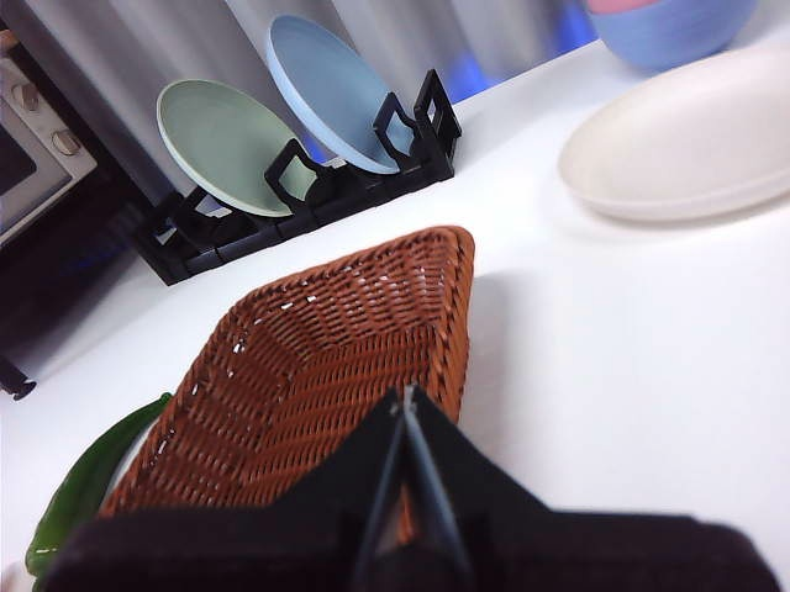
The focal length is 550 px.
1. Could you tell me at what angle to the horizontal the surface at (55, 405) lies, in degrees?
0
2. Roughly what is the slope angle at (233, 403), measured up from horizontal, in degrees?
71
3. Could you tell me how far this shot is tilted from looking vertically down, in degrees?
59
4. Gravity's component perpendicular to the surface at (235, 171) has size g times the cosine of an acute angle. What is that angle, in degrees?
66
